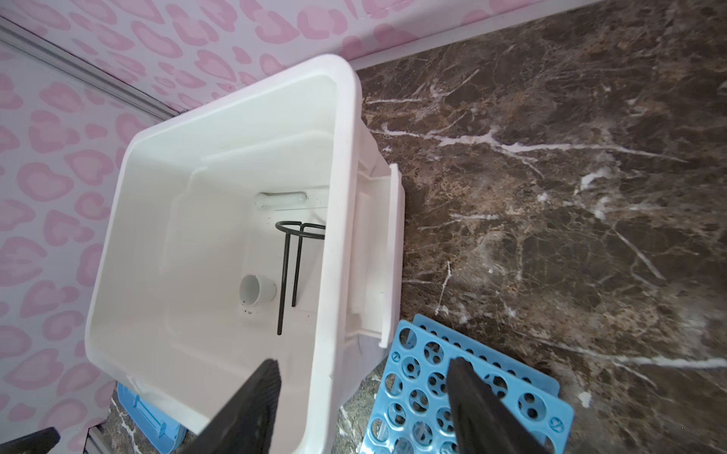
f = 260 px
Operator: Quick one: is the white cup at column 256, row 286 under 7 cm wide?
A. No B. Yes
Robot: B
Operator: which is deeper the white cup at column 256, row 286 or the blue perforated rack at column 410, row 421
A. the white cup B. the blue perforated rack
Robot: A
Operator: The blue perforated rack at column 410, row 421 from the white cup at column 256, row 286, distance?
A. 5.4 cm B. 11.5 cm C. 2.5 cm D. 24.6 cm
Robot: D
